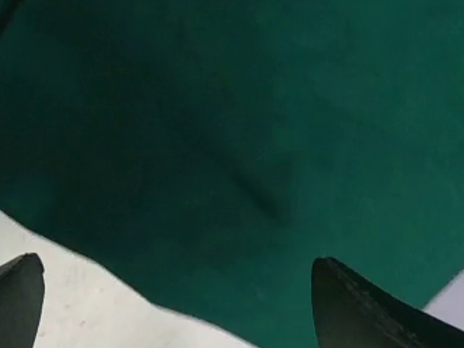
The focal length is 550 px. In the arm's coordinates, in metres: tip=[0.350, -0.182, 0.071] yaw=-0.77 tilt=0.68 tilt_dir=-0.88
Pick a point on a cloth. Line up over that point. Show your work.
Cloth: pixel (239, 70)
Going straight down, the gripper lands at: (152, 236)
Offset right in the picture ≈ 0.034 m
Offset up in the picture ≈ 0.038 m
Picture right, in the arm's axes = (cos(yaw), sin(yaw)) = (cos(-0.77), sin(-0.77)) = (0.718, -0.696)
Picture up, in the arm's axes = (-sin(yaw), cos(yaw)) = (0.696, 0.718)
Move = offset right × picture right + offset up × picture up = 0.034 × (0.718, -0.696) + 0.038 × (0.696, 0.718) = (0.051, 0.004) m
Target = tip + move = (0.350, -0.182) + (0.051, 0.004) = (0.401, -0.178) m
Distance to move = √(0.051² + 0.004²) = 0.051 m
Lined up already (within 0.02 m)? 0.051 ≥ 0.02, so no
